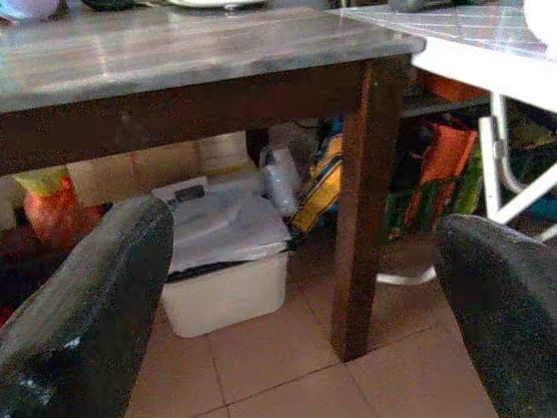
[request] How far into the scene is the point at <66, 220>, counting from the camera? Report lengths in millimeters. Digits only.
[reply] 994
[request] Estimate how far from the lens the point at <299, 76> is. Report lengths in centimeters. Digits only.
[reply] 48.5
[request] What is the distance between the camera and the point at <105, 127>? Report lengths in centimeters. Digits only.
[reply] 43.9
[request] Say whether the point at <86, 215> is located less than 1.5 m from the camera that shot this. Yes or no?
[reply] yes
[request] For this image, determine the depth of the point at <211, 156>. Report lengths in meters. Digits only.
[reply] 1.049
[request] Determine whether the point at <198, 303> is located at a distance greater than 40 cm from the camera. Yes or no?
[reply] yes
